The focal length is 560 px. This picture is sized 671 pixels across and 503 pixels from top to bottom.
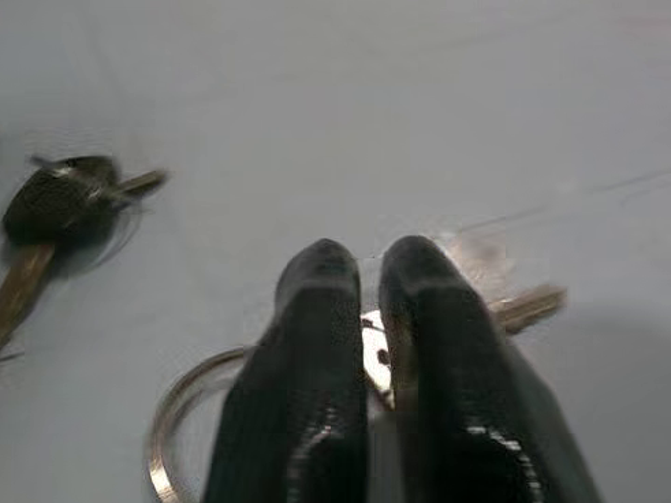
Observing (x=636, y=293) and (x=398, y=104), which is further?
(x=398, y=104)

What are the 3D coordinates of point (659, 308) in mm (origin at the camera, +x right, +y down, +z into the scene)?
(75, 13, 128)

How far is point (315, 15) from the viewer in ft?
0.854

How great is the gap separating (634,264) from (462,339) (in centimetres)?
9.1

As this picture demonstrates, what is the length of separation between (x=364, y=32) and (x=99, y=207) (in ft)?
0.489

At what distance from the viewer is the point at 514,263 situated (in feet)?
0.460

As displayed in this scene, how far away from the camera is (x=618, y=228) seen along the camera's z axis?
0.147 meters

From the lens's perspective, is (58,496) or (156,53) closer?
(58,496)

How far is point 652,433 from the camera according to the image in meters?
0.108

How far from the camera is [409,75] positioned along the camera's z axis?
0.215 m

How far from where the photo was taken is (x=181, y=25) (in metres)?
0.259

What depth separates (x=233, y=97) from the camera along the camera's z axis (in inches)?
8.22

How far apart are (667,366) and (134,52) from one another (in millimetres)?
230

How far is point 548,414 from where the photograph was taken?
2.53 inches

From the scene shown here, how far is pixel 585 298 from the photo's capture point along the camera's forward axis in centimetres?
13.2

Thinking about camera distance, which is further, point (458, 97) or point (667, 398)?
point (458, 97)

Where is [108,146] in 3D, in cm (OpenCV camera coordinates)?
(-7.8, -3.6, 18.7)

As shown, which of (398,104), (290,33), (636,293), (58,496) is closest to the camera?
(58,496)

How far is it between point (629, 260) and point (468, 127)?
0.071 meters

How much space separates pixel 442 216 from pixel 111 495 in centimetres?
10.3

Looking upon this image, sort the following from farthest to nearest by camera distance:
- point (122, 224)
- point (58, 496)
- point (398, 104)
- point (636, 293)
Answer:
1. point (398, 104)
2. point (122, 224)
3. point (636, 293)
4. point (58, 496)

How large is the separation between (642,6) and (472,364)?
254 millimetres

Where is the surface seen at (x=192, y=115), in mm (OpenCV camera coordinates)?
(-52, -50, 200)
